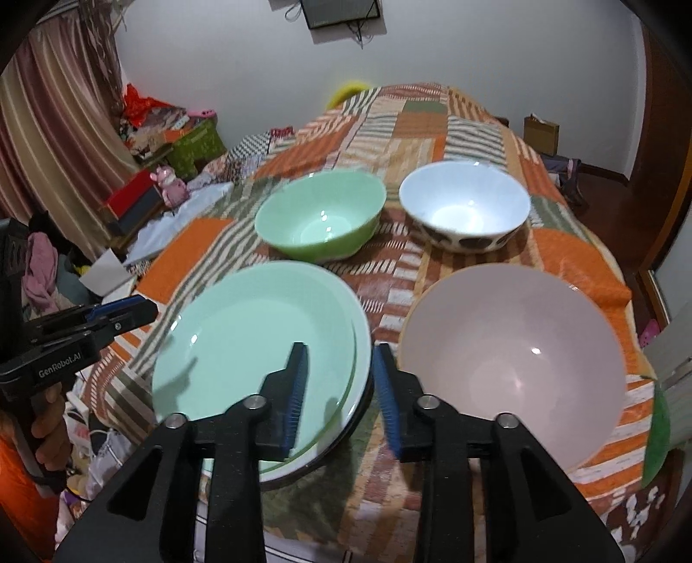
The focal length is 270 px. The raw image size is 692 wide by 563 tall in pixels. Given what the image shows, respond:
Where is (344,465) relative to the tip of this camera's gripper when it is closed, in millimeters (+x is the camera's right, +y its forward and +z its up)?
(3, 5, -70)

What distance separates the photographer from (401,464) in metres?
0.127

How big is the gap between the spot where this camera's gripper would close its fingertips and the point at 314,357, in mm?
66

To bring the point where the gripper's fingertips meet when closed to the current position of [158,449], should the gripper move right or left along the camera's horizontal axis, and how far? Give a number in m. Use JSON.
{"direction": "left", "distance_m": 0.052}

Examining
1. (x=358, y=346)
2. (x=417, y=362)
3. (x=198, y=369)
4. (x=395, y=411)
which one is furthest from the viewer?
(x=198, y=369)

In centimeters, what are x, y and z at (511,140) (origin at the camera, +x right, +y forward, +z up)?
(37.3, 41.9, 31.5)

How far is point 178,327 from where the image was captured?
230mm

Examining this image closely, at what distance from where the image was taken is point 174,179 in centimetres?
93.2

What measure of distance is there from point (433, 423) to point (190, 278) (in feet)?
1.154

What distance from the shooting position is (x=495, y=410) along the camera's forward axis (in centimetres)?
14.2

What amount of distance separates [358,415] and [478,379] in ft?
0.287

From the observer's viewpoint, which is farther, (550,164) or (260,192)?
(550,164)

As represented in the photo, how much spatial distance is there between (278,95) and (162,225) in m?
1.147

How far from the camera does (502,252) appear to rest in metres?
0.227

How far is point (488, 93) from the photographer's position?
1.063 metres

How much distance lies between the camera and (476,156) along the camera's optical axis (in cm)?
39.6

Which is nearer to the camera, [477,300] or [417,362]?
[417,362]

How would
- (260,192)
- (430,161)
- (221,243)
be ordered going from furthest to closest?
(260,192) > (430,161) > (221,243)

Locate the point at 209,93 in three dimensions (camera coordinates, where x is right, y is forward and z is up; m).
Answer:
(-0.883, 1.319, 1.336)

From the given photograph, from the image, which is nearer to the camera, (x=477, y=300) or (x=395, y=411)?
(x=395, y=411)

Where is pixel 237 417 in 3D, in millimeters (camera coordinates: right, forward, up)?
(-30, 70, -39)

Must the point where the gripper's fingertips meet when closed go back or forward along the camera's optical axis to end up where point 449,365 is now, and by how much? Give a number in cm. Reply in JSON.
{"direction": "forward", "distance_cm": 3.7}

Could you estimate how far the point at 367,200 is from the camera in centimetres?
28.9

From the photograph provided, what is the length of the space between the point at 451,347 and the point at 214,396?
187mm

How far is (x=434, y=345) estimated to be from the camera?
16.4 cm

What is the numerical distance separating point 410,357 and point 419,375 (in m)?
0.013
